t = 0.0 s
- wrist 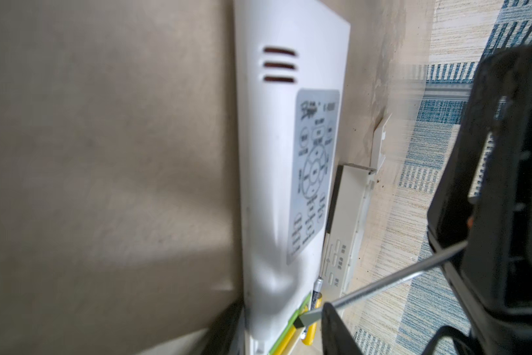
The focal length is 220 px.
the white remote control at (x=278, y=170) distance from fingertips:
0.06 metres
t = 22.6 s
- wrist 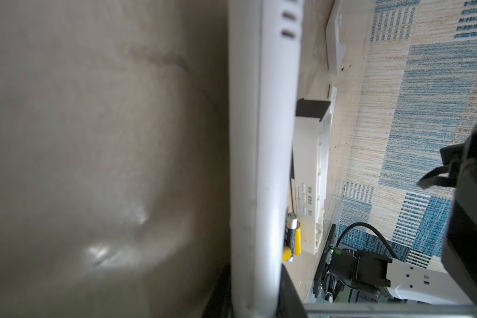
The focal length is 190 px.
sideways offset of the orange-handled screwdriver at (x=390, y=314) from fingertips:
Right 0.08 metres
